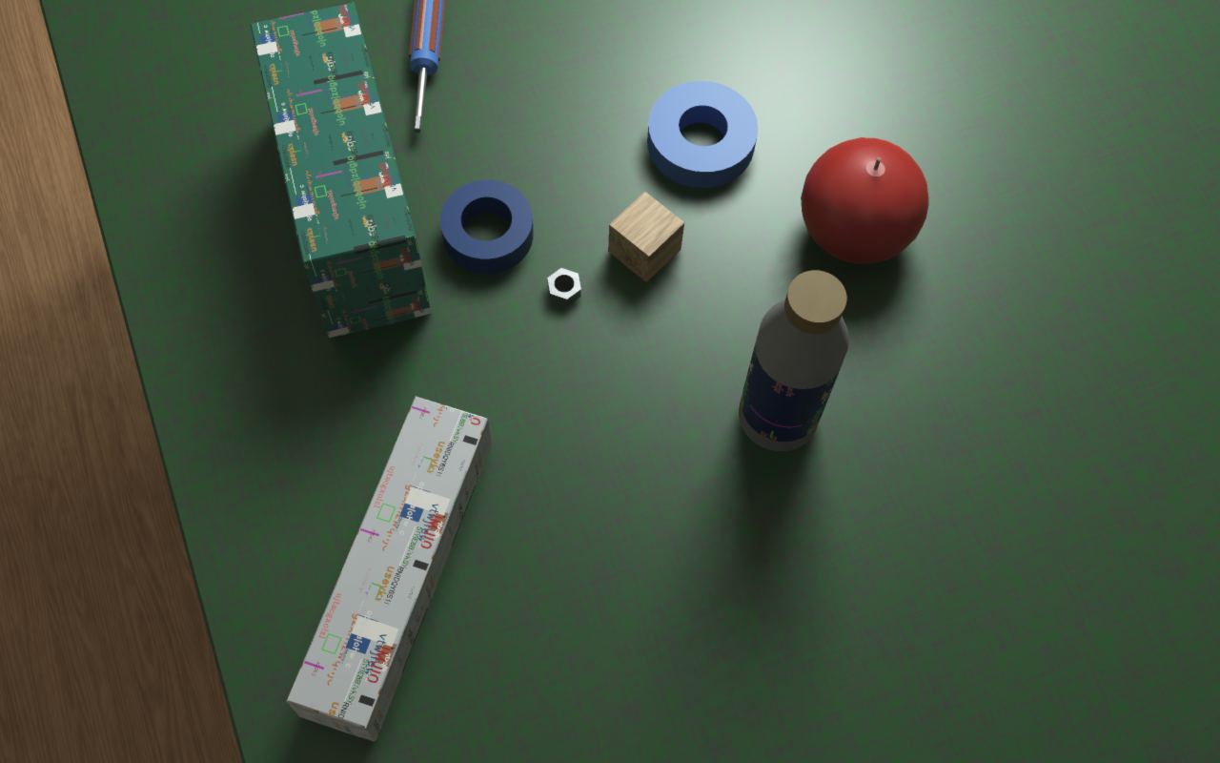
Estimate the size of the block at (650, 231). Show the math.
Real span ≈ 4.4 cm
Edge pixels: (621, 261), (670, 211)
Span in the image = √((670 − 621)² + (261 − 211)²) = 70 px
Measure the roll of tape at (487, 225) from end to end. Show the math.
Real span ≈ 6.1 cm
Edge pixels: (487, 180), (487, 273)
Span in the image = 273 − 180 = 93 px
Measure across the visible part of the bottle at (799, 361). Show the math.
Real span ≈ 4.7 cm
Edge pixels: (755, 344), (837, 376)
Span in the image = √((837 − 755)² + (376 − 344)²) = 88 px
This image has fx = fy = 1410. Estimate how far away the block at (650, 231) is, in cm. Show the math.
Distance from the camera = focal length × real span / span in the image = 1410 × 4.4 / 70 = 88.6 cm
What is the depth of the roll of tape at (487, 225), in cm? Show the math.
Distance from the camera = focal length × real span / span in the image = 1410 × 6.1 / 93 = 92.5 cm
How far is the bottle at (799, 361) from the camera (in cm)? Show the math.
Distance from the camera = focal length × real span / span in the image = 1410 × 4.7 / 88 = 75.3 cm
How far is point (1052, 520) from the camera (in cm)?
82.2
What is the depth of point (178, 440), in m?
0.83
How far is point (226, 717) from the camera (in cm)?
138.9
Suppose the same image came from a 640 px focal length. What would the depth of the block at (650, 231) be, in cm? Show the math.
Distance from the camera = focal length × real span / span in the image = 640 × 4.4 / 70 = 40.2 cm
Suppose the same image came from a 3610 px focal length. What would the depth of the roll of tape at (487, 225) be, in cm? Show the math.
Distance from the camera = focal length × real span / span in the image = 3610 × 6.1 / 93 = 236.8 cm
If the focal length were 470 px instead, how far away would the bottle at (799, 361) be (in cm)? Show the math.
Distance from the camera = focal length × real span / span in the image = 470 × 4.7 / 88 = 25.1 cm
